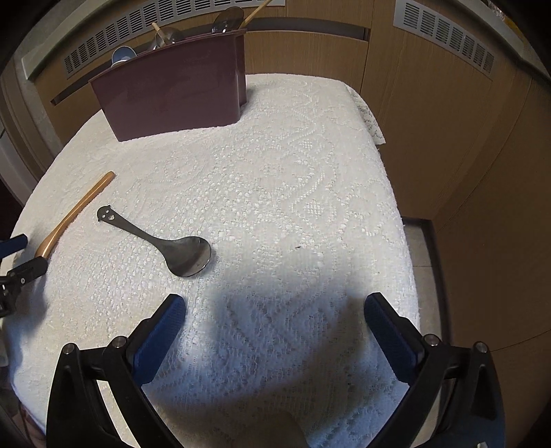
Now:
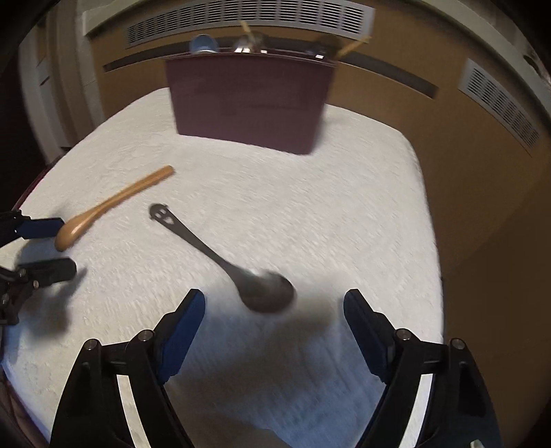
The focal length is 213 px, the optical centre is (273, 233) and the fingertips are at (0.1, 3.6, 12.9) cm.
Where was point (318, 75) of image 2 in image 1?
[222, 48]
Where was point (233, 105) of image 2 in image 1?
[158, 102]
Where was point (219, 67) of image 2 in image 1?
[135, 71]
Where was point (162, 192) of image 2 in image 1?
[106, 196]
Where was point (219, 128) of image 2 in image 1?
[150, 125]
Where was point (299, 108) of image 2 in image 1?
[214, 84]
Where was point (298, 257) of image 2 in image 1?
[219, 218]
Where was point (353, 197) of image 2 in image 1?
[280, 149]
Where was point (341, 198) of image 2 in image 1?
[266, 153]
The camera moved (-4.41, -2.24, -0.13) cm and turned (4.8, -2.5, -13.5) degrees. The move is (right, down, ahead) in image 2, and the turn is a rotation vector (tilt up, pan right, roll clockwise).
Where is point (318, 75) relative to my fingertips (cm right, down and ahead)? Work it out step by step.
Same point in image 1: (222, 48)
Lens distortion: too large to triangulate
Estimated depth ≈ 14.2 cm
Right of the camera ≈ 3.8 cm
Down from the camera ≈ -13.5 cm
Offset = (right, down, depth) − fingertips = (3.8, -13.5, 14.2) − (0.1, 3.6, 12.9) = (3.7, -17.1, 1.3) cm
Between the fingers? no
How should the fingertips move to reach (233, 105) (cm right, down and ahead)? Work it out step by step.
Same point in image 1: (158, 102)
Lens distortion: too large to triangulate
Estimated depth ≈ 18.5 cm
Right of the camera ≈ -4.1 cm
Down from the camera ≈ -13.0 cm
Offset = (right, down, depth) − fingertips = (-4.1, -13.0, 18.5) − (0.1, 3.6, 12.9) = (-4.2, -16.6, 5.6) cm
Between the fingers? no
